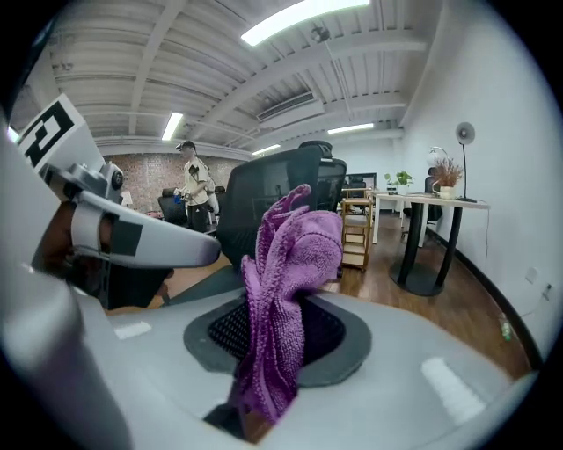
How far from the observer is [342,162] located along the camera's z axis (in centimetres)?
89.6

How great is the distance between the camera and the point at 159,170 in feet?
9.219

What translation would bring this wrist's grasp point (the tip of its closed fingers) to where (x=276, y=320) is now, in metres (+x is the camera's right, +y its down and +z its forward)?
(0.006, 0.003, -0.041)

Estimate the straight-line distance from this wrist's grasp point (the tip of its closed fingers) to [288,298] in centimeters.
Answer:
3.9

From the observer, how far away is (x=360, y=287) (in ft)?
3.067

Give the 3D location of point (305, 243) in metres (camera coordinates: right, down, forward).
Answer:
(0.018, 0.014, 0.084)

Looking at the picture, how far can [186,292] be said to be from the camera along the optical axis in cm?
46.1

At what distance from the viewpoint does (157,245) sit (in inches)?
2.54

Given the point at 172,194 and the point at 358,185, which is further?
the point at 358,185

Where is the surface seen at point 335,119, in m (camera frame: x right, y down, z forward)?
(1.679, -3.005, 3.135)

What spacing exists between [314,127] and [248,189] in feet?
15.188

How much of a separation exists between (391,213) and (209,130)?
20.038 feet

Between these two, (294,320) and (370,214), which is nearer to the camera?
(294,320)

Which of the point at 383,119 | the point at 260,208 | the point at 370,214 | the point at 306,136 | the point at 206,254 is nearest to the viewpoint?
the point at 206,254

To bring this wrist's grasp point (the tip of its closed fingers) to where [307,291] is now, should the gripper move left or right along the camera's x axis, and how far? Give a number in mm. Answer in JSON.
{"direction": "right", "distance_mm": 26}

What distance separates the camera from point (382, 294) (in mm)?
800

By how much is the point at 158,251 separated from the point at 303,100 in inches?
126.87

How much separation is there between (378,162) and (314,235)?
5151 mm

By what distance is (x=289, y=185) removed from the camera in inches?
18.32

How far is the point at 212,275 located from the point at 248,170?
0.539 meters

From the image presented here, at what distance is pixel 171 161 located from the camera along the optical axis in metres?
3.039

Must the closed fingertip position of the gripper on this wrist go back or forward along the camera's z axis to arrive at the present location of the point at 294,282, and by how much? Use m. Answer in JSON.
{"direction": "back", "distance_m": 0.032}

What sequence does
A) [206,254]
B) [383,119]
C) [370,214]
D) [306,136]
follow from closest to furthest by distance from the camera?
[206,254] < [370,214] < [383,119] < [306,136]

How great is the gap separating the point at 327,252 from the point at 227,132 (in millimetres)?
4693

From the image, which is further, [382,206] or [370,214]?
[382,206]

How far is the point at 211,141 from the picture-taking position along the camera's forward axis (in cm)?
384.0

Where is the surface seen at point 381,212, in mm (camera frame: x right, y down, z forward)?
(3420, -315, 3754)
